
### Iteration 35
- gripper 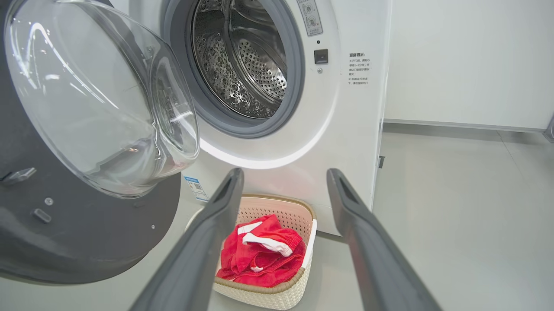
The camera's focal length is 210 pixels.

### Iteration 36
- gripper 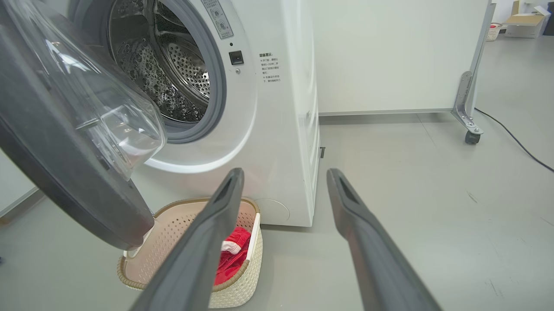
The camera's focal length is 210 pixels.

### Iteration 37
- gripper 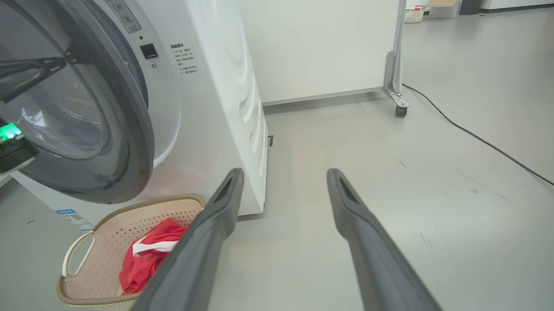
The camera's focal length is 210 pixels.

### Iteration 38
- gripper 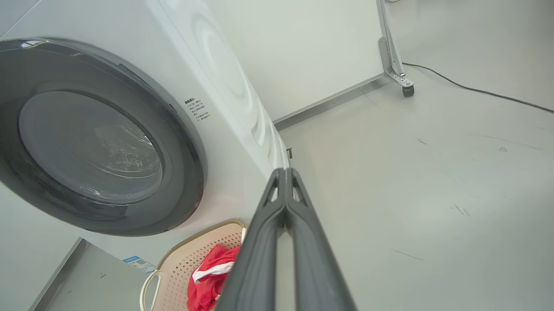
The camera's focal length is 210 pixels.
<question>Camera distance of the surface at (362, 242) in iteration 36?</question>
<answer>Roughly 6.5 cm.</answer>
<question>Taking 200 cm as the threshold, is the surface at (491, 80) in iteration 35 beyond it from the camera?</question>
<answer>no</answer>
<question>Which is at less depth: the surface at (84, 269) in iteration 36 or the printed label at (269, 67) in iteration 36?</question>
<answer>The printed label at (269, 67) in iteration 36.</answer>
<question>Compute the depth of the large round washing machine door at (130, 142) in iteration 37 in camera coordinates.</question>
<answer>Estimated at 27.9 cm.</answer>
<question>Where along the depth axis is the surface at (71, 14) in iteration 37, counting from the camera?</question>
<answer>Close to 19.1 cm.</answer>
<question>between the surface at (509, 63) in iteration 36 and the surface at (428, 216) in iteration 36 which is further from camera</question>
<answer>The surface at (509, 63) in iteration 36, I'd say.</answer>
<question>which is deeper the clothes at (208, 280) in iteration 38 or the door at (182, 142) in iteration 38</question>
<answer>The farther one is the clothes.</answer>
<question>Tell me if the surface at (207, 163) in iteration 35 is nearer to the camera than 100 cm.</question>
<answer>yes</answer>
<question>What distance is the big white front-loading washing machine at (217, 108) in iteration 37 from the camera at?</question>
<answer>Depth: 37.0 cm.</answer>
